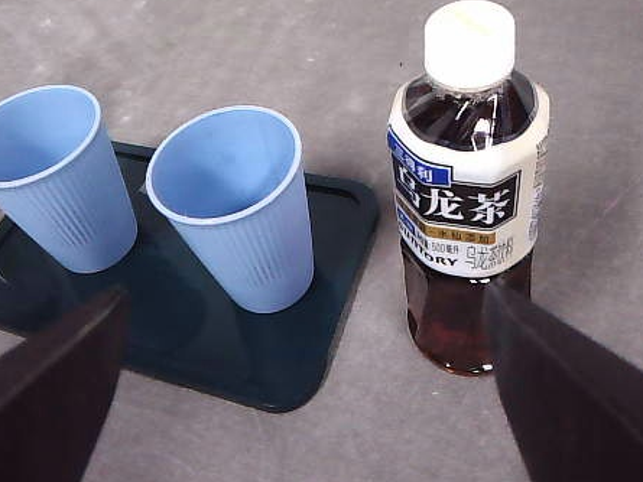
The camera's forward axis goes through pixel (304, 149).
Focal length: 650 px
Please provide the x, y, z coordinates, in mm, of the bottle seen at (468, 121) in a frame centered at the closed fingertips of the gripper and aligned with the camera (x right, y down, z forward).
=> (57, -39, 107)
